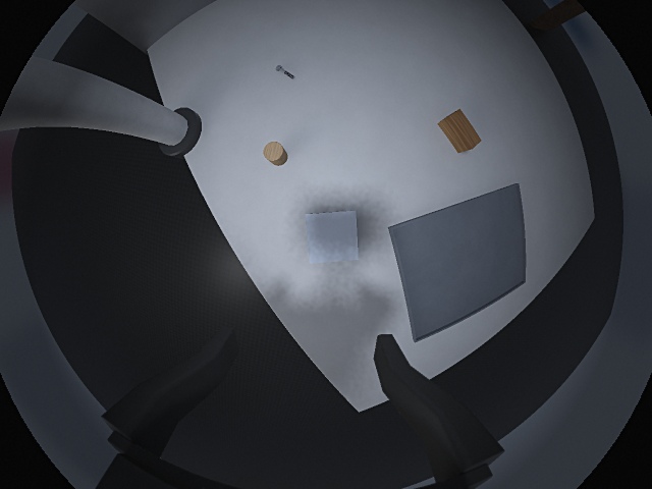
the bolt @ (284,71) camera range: 10.8 inches.
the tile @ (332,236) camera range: 13.0 inches.
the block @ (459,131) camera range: 10.6 inches.
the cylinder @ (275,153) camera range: 10.6 inches.
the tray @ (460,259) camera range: 13.7 inches.
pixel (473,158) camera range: 12.4 inches.
